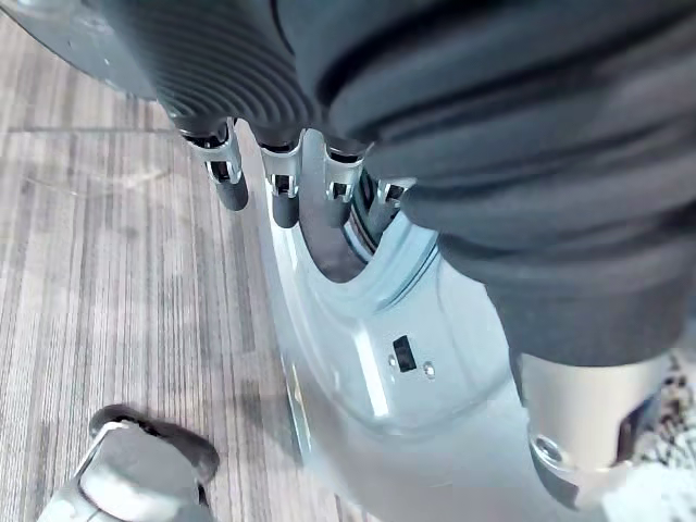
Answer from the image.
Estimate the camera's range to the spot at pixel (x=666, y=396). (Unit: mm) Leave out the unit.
98
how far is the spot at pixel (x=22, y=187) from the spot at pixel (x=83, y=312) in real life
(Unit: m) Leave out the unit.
0.282
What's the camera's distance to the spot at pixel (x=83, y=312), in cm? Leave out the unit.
53.4
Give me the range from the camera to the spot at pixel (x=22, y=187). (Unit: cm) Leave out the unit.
59.3
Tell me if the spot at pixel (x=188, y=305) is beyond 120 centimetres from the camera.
Nope.
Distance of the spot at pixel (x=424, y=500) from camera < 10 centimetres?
Nope.
